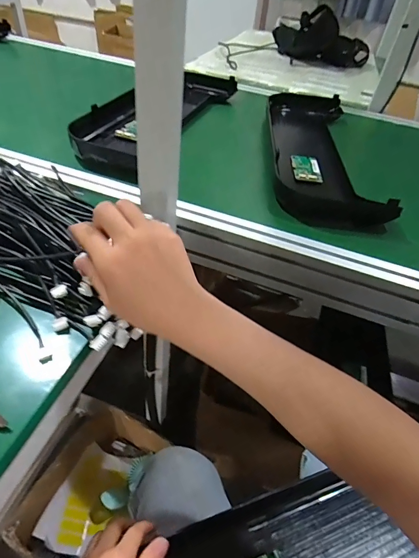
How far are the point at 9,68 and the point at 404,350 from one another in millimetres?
1733

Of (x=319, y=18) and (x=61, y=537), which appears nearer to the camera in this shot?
(x=61, y=537)

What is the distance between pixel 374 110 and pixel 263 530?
985mm

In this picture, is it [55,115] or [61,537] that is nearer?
[61,537]

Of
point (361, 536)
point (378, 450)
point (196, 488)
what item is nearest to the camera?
point (378, 450)

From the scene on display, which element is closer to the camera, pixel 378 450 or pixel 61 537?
pixel 378 450

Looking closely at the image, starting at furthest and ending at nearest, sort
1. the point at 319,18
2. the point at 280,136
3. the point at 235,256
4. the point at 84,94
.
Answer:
the point at 84,94
the point at 319,18
the point at 280,136
the point at 235,256

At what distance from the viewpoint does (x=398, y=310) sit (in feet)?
1.625

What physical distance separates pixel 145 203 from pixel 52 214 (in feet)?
0.372

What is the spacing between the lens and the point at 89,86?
4.470 ft

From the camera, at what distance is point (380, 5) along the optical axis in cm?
216.9

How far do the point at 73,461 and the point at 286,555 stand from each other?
0.631 metres

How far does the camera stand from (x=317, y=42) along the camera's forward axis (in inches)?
48.34

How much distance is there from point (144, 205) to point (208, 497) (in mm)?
397

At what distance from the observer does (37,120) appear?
4.600ft

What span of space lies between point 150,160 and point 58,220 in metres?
0.130

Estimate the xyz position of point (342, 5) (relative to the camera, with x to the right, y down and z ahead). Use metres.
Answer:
(0.830, -1.707, 2.252)

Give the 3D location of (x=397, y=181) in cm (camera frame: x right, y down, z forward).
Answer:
(58.6, -30.2, 112.4)

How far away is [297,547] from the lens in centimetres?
43.0

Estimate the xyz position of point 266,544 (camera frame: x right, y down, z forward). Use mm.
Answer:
(67, 314, 426)

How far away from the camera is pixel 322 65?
4.052 ft

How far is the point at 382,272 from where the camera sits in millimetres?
474

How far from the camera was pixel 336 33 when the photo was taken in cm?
115.3
